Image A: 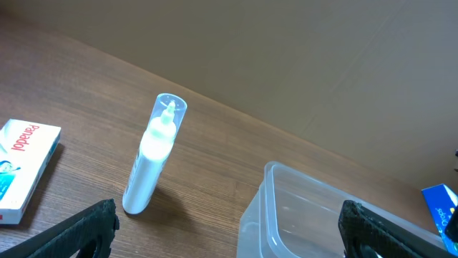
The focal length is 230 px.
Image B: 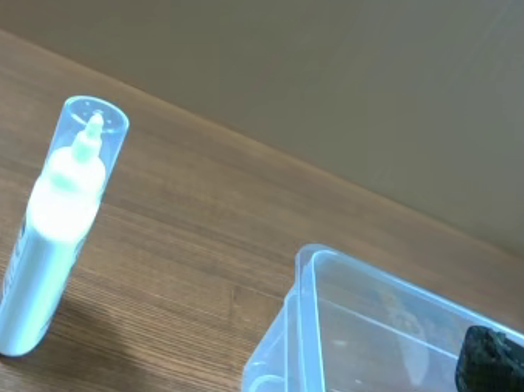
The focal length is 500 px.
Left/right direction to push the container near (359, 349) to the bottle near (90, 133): left.
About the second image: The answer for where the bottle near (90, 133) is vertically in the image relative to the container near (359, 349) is up.
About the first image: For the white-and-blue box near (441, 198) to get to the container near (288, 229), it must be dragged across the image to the left.
